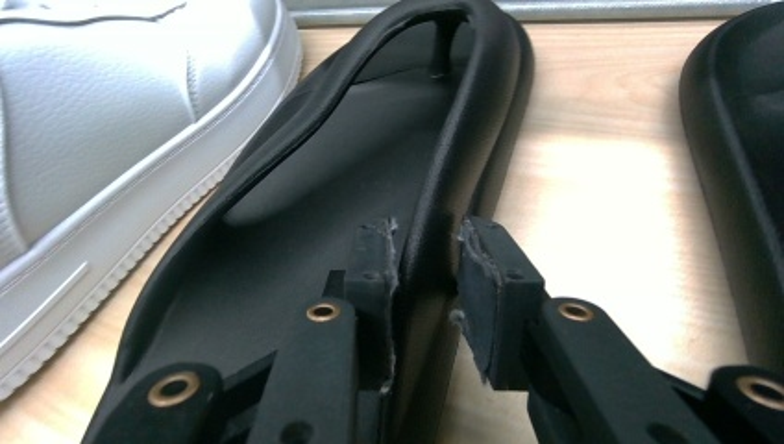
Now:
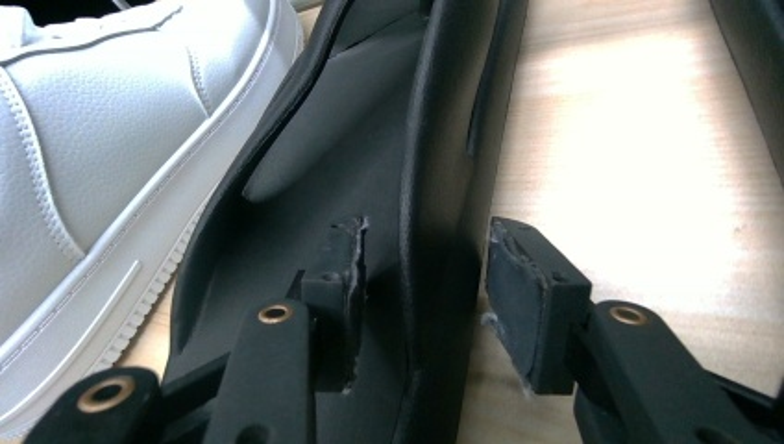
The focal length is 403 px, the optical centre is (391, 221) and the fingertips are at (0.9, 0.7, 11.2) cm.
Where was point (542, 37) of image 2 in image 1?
[537, 119]
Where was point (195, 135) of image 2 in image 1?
[176, 139]
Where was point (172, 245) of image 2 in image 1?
[128, 250]
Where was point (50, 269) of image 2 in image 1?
out of view
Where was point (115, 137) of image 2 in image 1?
[91, 127]
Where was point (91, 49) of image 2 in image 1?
[82, 27]
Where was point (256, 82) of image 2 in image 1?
[249, 95]
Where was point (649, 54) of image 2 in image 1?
[630, 160]
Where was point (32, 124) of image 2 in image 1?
[2, 98]
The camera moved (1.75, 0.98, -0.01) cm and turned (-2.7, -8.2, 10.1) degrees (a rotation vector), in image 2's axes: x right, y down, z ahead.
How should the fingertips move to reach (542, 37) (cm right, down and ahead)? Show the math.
Same point in image 1: (537, 119)
Lens distortion: small
Corrected for the turn = (537, 119) rotated by (2.7, 8.2, -10.1) degrees = (585, 60)
Parallax in x = 585 - 542 = 43 px
Pixels from centre = 585 - 391 = 194 px
Depth = (focal length × move right - pixels from centre × move ahead) / parallax = (403 × 1.75 - 194 × (-0.01)) / 43 = (705.25 - (-1.94)) / 43 = 707.19 / 43 = 16.4 cm
Right of the camera = (x - centre x) × depth / focal length = (542 - 391) × 16.4 / 403 = 6.1 cm
Down from the camera = (y - centre y) × depth / focal length = (37 - 221) × 16.4 / 403 = -7.5 cm
From the fingertips = (right, down, depth) - fingertips = (6.1, -7.5, 16.4) - (0.9, 0.7, 11.2) = (5.2, -8.2, 5.2) cm
Would the fingertips close on that exact spot? no
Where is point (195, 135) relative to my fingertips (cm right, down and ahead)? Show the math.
Same point in image 1: (176, 139)
Lens distortion: small
Corrected for the turn = (176, 139) rotated by (2.7, 8.2, -10.1) degrees = (232, 157)
Parallax in x = 232 - 195 = 37 px
Pixels from centre = 232 - 391 = -159 px
Depth = (focal length × move right - pixels from centre × move ahead) / parallax = (403 × 1.75 - (-159) × (-0.01)) / 37 = (705.25 - 1.59) / 37 = 703.66 / 37 = 19.0 cm
Right of the camera = (x - centre x) × depth / focal length = (195 - 391) × 19.0 / 403 = -9.2 cm
Down from the camera = (y - centre y) × depth / focal length = (135 - 221) × 19.0 / 403 = -4.1 cm
From the fingertips = (right, down, depth) - fingertips = (-9.2, -4.1, 19.0) - (0.9, 0.7, 11.2) = (-10.1, -4.8, 7.8) cm
Would the fingertips close on that exact spot? no
